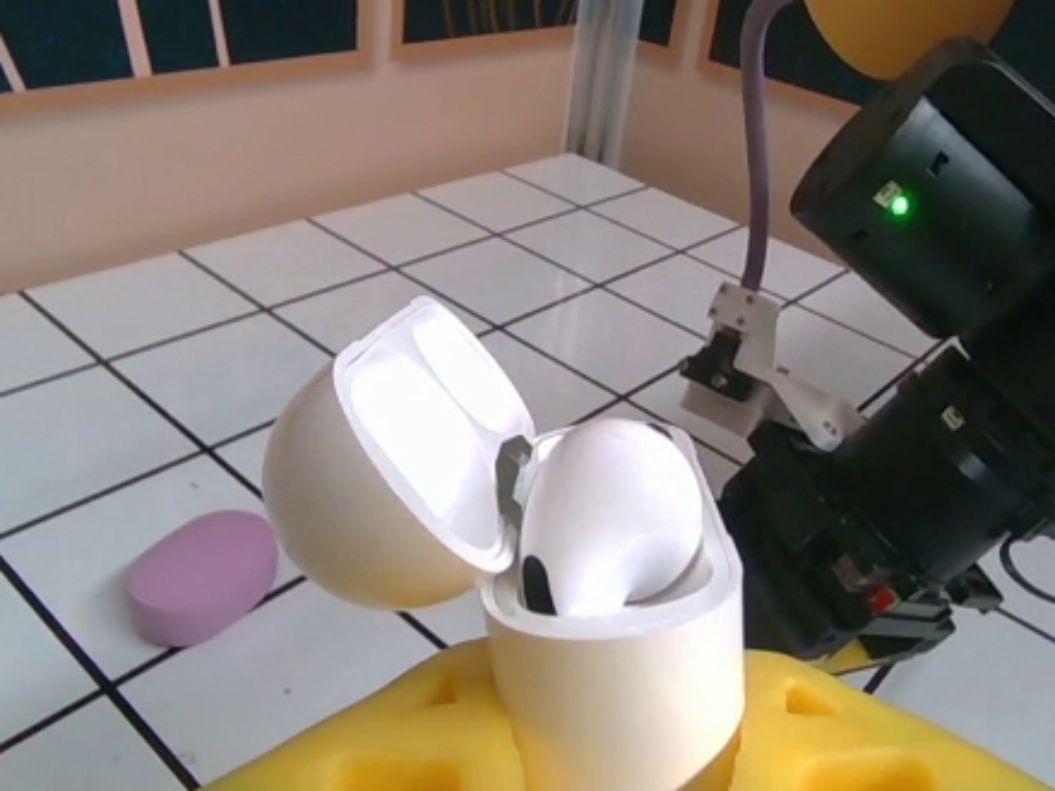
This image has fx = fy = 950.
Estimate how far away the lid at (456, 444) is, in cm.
8.0
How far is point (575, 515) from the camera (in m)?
0.076
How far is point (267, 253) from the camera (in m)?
0.638
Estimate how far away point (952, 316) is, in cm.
27.1
